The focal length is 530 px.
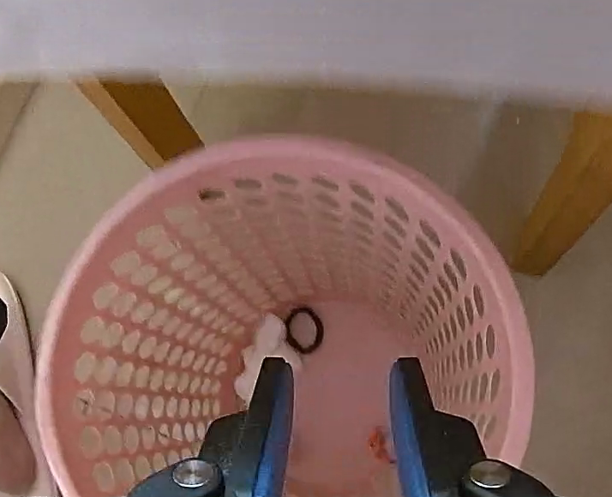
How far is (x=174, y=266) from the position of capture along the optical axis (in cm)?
31.9

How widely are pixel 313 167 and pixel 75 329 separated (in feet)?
0.510

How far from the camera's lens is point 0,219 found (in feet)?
1.800

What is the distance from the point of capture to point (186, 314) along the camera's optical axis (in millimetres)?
356

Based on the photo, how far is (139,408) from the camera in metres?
0.315

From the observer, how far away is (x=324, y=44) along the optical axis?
6.1cm

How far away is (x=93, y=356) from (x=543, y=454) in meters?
0.347

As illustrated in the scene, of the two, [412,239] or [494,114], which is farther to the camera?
[494,114]

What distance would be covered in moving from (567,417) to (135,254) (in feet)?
1.160

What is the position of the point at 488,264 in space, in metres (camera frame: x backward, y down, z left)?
(-0.228, 0.007, -0.082)

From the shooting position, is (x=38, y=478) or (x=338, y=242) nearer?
(x=338, y=242)

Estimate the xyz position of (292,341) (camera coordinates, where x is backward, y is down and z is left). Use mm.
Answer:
(-442, 79, 12)

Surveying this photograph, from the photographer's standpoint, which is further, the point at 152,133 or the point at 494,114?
the point at 494,114

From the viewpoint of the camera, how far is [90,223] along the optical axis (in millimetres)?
523

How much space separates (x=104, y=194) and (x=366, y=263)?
0.315 meters

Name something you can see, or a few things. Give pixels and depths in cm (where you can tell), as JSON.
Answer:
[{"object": "black ring", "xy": [304, 329]}, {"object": "small orange-red scrap", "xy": [381, 445]}, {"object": "pink perforated basket", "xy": [291, 162], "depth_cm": 27.1}]

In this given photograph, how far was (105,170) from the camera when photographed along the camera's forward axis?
0.539m

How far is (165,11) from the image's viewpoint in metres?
0.061
